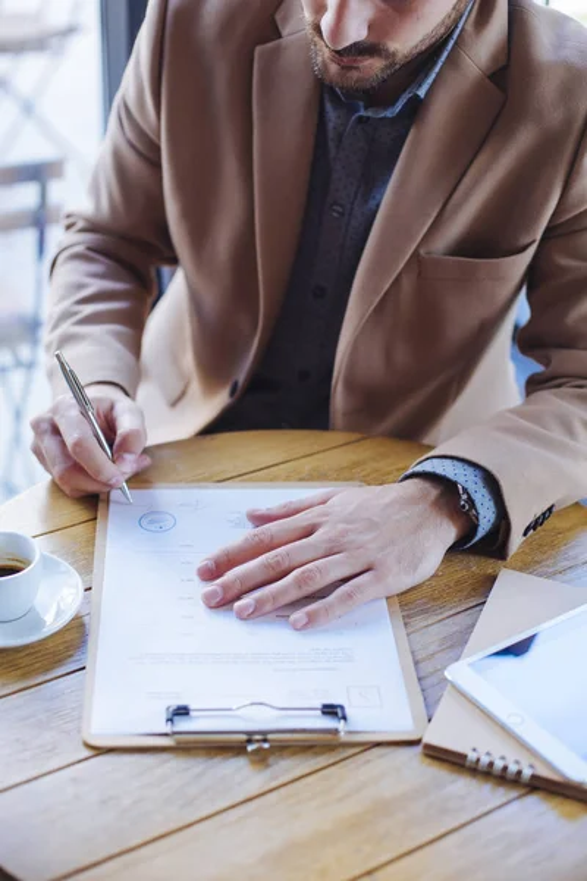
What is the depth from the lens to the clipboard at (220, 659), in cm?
94.9
